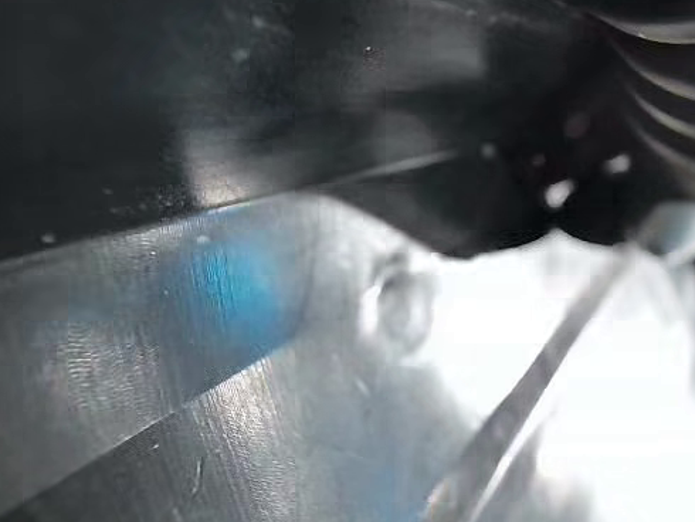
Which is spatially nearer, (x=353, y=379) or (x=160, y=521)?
(x=160, y=521)

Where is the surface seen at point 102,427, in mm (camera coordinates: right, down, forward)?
(-35, 24, 68)

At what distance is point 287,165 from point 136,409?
0.162ft

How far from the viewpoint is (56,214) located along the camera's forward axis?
71mm

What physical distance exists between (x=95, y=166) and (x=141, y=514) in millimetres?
49

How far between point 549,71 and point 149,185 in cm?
8.2

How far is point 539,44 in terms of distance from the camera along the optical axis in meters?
0.08

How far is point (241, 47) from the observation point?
2.35 inches

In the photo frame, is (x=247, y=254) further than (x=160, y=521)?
Yes

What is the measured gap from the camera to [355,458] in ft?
0.27

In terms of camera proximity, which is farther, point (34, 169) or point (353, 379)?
point (353, 379)

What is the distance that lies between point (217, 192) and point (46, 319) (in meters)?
0.03

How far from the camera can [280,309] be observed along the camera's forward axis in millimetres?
87

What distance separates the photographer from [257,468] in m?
0.07

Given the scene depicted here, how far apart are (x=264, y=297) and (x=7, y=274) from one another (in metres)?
0.04

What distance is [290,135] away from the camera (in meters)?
0.08

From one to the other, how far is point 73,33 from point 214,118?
0.069 ft

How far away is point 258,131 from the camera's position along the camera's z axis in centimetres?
7.5

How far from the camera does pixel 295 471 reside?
0.08 m

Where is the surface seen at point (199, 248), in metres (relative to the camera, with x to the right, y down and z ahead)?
(-0.027, -0.002, 0.083)

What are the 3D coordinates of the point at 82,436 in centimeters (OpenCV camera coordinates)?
(-3.7, 2.5, 6.6)
